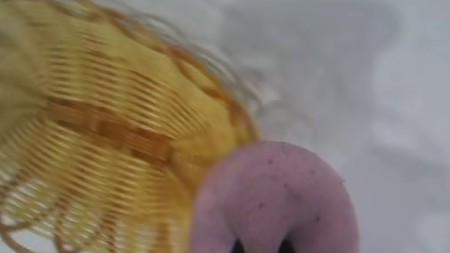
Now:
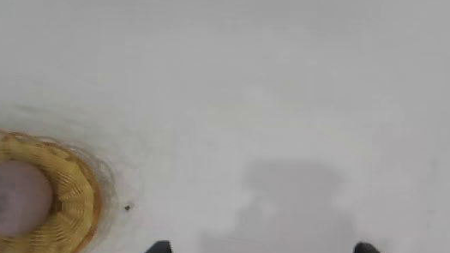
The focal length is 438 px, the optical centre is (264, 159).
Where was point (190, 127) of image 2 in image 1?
[410, 84]
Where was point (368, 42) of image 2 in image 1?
out of view
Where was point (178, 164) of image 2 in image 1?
[370, 141]
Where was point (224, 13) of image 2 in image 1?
out of view
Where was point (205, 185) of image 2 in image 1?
[403, 187]
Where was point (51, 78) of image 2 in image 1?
out of view
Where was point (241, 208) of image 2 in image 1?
out of view
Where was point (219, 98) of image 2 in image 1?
out of view
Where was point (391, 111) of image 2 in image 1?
out of view
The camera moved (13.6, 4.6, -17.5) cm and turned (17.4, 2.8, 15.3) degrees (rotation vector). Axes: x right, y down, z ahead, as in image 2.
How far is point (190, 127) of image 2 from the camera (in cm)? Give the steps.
In image 1: (410, 84)
Lens distortion: small
Corrected for the turn = (410, 84) rotated by (-17.4, -2.8, -15.3) degrees = (378, 185)
Shift in x = 378 - 190 = 188 px
Pixels from centre = 378 - 264 = 114 px
Depth = (focal length * move right - pixels from centre * move ahead) / shift = (438 * 13.6 - 114 * (-17.5)) / 188 = (5956.8 - (-1995)) / 188 = 7951.8 / 188 = 42.3 cm
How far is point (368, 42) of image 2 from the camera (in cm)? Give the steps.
In image 1: out of view, so can't triangulate
Depth by eye ~ 42.2 cm
